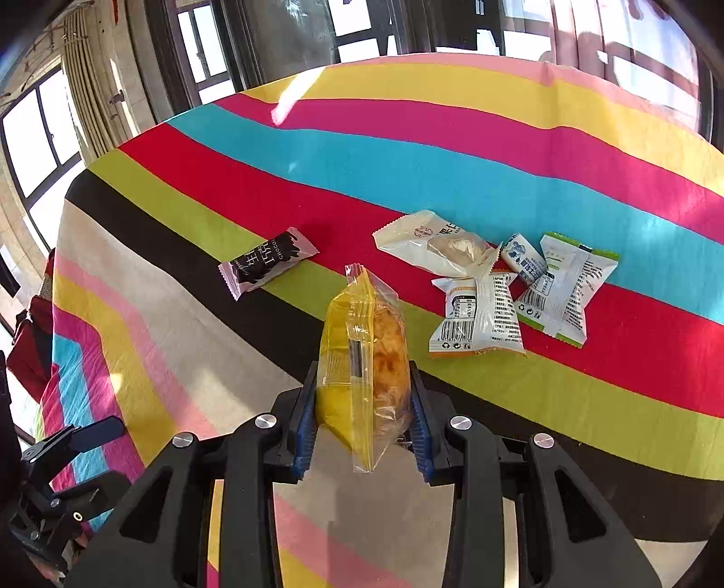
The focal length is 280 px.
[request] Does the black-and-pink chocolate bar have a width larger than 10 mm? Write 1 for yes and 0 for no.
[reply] 1
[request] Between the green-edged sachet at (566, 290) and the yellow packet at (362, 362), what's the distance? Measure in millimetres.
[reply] roughly 130 mm
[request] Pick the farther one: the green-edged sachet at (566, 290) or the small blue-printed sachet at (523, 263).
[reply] the small blue-printed sachet
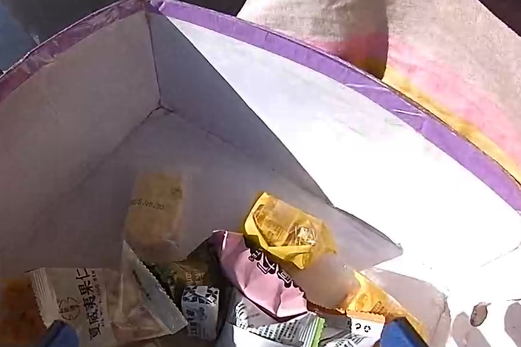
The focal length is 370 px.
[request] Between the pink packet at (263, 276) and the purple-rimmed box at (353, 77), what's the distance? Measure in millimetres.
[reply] roughly 129 mm
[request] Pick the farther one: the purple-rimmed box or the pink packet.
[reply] the pink packet
